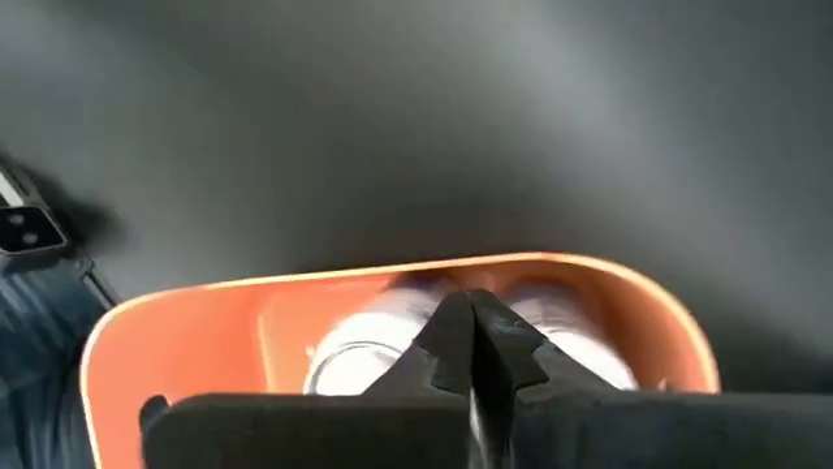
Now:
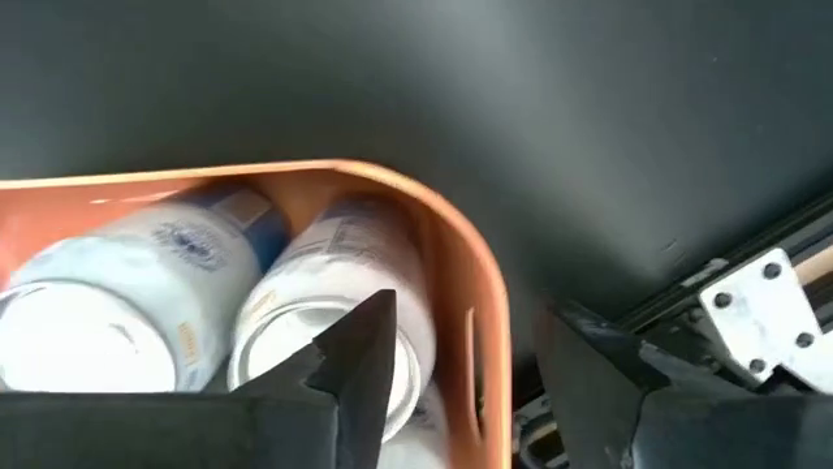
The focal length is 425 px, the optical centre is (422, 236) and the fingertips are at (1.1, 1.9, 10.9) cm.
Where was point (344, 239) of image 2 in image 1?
[551, 315]
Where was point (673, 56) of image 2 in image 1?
out of view
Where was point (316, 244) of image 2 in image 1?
[531, 318]
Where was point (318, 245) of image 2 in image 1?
[535, 320]
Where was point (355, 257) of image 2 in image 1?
[570, 329]
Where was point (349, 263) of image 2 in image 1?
[571, 334]
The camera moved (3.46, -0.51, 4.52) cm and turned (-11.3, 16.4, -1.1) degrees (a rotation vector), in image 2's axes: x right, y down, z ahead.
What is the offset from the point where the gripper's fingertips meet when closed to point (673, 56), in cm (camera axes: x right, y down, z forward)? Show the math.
Same point in image 1: out of view, so can't triangulate
Depth by eye ≈ 21.3 cm
Right of the camera = (x - centre x) · depth / focal length = (673 - 422) · 21.3 / 425 = 12.6 cm
Down from the camera = (y - centre y) · depth / focal length = (56 - 236) · 21.3 / 425 = -9.0 cm
Offset = (right, down, depth) - fingertips = (12.6, -9.0, 21.3) - (1.1, 1.9, 10.9) = (11.5, -10.9, 10.4) cm
Between the fingers? no
